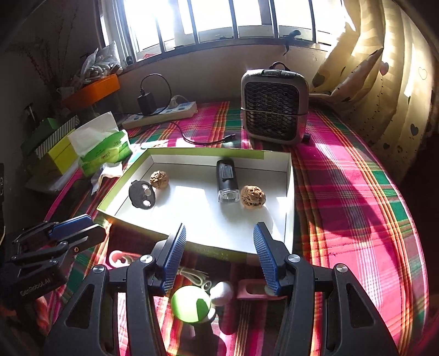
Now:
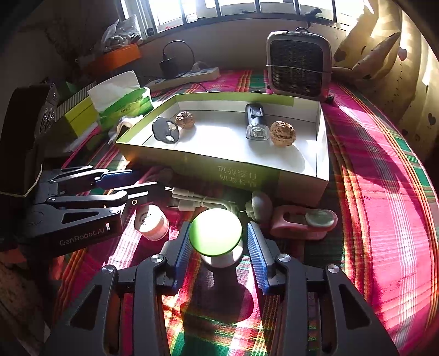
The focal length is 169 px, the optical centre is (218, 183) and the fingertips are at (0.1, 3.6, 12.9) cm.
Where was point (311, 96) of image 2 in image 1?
[285, 140]
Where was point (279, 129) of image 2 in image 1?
[248, 197]
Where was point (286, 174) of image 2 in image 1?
[252, 255]
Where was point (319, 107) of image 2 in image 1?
[289, 160]
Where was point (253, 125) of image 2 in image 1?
[224, 191]
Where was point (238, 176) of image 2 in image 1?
[211, 252]
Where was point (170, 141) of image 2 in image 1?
[147, 207]
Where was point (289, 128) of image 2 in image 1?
[258, 194]
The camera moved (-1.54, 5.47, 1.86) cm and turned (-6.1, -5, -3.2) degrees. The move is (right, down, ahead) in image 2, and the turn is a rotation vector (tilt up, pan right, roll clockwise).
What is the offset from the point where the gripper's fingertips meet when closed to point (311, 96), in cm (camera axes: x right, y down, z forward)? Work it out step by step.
Match in image 1: (285, 140)
Lens distortion: too large to triangulate
Depth by eye ≈ 22.8 cm
Right of the camera ≈ 15.8 cm
Down from the camera ≈ -15.0 cm
From the fingertips = (right, down, depth) - fingertips = (15.8, -15.0, 22.8) - (0.1, 3.6, 12.9) = (15.7, -18.6, 9.9) cm
If I closed now, would that point be between the fingertips? no
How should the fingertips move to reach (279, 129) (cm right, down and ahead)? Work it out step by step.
Match in image 1: (248, 197)
Lens distortion: too large to triangulate
Depth by eye ≈ 16.3 cm
Right of the camera ≈ 6.4 cm
Down from the camera ≈ -5.7 cm
From the fingertips = (right, down, depth) - fingertips = (6.4, -5.7, 16.3) - (0.1, 3.6, 12.9) = (6.3, -9.3, 3.4) cm
If I closed now, would that point be between the fingertips? no
